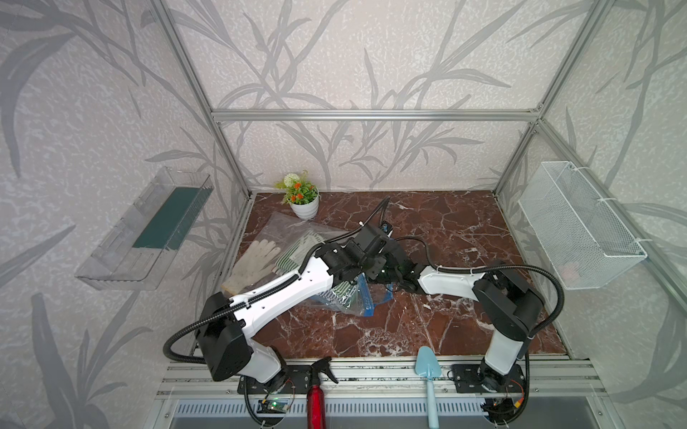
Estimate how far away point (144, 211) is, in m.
0.693
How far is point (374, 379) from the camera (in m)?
0.764
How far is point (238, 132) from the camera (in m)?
1.035
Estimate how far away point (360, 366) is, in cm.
78.4
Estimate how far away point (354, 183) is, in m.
1.242
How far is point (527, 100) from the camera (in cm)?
94.1
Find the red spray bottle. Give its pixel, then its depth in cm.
(316, 399), 69.5 cm
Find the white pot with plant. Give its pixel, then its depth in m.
(302, 195), 1.004 m
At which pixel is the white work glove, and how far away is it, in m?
(259, 253), 1.016 m
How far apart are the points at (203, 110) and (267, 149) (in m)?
0.258
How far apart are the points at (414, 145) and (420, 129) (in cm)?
7.2
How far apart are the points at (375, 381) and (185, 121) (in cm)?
100.4
